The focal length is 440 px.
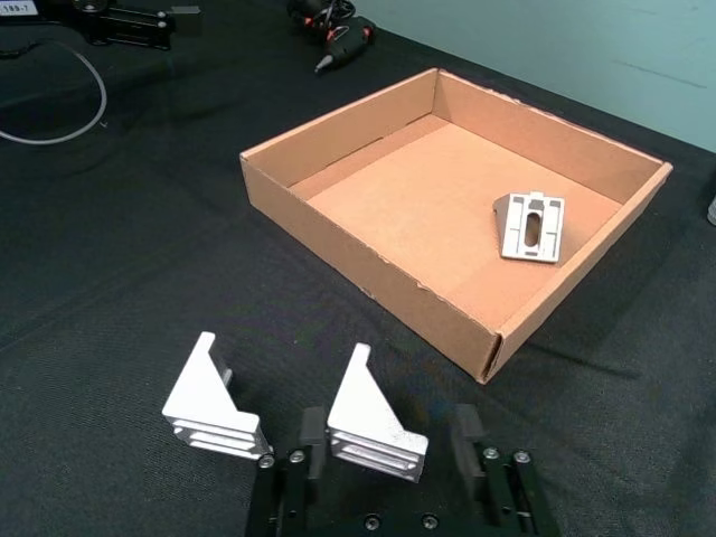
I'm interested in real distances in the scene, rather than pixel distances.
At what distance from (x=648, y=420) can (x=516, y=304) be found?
8.3 cm

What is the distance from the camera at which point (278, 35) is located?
0.533 metres

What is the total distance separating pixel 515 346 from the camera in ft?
0.727

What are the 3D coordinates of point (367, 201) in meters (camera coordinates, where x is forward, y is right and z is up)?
(0.313, 0.007, 0.048)

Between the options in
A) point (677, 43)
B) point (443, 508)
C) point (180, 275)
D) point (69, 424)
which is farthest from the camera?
point (677, 43)

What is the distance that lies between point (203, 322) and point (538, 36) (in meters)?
0.694

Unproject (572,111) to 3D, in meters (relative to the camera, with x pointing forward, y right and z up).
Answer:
(0.413, 0.203, 0.150)

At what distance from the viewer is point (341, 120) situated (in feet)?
1.076

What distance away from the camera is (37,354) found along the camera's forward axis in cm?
22.7

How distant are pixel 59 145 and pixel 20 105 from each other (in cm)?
8.8

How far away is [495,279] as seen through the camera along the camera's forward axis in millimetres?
264

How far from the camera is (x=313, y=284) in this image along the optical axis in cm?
26.2

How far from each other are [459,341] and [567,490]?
0.077m

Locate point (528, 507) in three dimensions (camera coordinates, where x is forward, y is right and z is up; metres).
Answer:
(0.119, 0.047, -0.065)

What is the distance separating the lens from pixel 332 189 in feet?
1.055

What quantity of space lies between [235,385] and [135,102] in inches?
12.81

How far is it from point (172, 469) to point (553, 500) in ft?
0.533

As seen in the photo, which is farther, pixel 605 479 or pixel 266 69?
pixel 266 69

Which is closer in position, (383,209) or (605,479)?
(605,479)

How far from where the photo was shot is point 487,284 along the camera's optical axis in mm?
261

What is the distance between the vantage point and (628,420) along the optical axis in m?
0.207

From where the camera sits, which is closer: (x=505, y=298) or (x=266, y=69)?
(x=505, y=298)

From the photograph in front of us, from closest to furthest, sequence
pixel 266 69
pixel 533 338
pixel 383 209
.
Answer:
1. pixel 533 338
2. pixel 383 209
3. pixel 266 69
